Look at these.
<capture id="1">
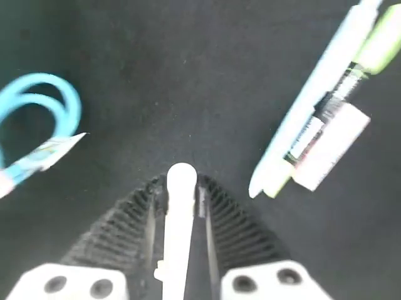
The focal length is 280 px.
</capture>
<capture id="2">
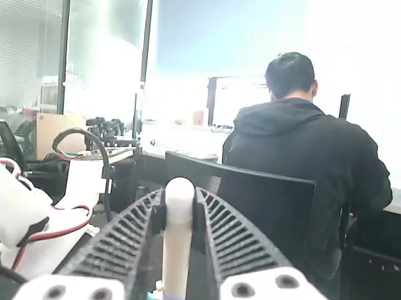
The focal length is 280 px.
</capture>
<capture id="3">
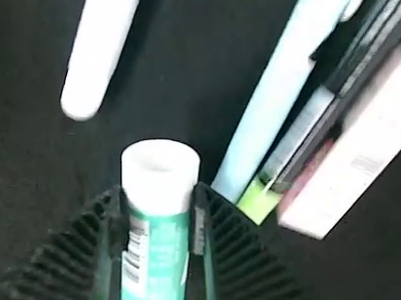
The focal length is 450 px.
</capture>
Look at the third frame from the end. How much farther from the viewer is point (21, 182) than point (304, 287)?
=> Approximately 13.0 cm.
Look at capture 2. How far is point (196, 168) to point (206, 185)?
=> Approximately 6.1 cm.
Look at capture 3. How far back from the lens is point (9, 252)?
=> Approximately 18.2 cm.
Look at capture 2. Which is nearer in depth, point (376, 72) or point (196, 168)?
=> Point (196, 168).
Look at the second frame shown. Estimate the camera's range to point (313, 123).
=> Approximately 82.3 cm.
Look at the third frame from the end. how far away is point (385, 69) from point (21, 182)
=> Approximately 25.9 cm.
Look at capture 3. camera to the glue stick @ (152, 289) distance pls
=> Approximately 13.2 cm.
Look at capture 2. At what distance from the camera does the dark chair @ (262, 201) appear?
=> Approximately 72.9 cm.
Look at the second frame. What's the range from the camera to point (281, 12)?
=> Approximately 218.9 cm.
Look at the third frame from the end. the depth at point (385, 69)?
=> Approximately 18.3 cm.
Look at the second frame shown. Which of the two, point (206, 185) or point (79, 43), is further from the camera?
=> Point (79, 43).
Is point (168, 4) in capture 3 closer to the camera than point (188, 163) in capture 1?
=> Yes.
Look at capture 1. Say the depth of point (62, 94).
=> Approximately 18.2 cm.
